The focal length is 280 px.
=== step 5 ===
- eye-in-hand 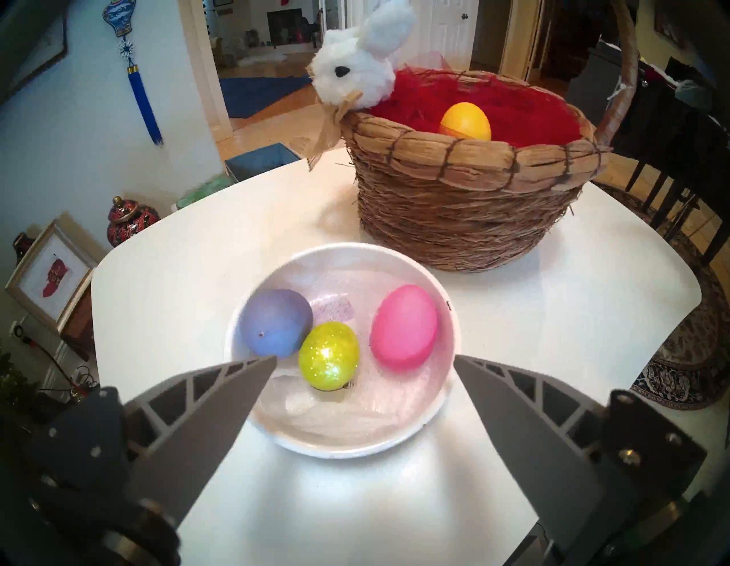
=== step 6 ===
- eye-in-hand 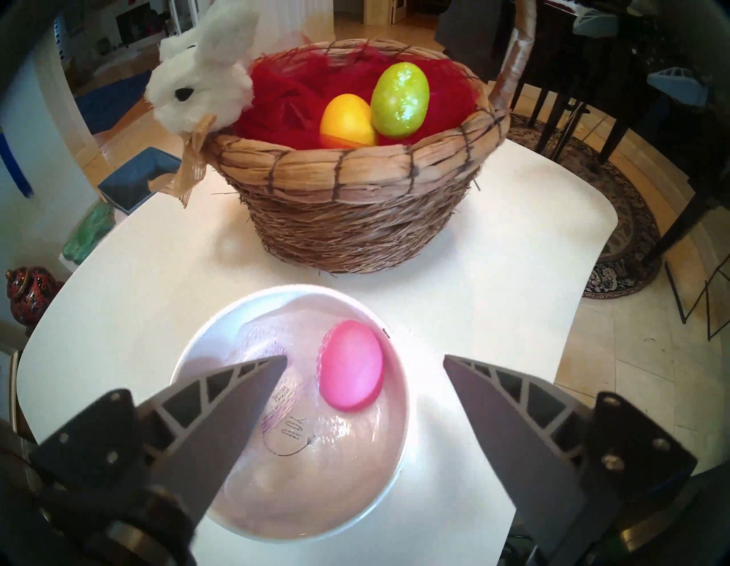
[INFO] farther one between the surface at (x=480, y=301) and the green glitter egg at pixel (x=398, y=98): the surface at (x=480, y=301)
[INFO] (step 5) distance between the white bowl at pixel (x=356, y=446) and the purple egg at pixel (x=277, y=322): 77 mm
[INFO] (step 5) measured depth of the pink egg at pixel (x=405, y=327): 160 mm
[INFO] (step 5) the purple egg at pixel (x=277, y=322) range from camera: 155 mm
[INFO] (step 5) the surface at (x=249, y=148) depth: 2209 mm
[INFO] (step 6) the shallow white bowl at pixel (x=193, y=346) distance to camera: 155 mm
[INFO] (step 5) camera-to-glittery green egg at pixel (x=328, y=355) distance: 150 mm
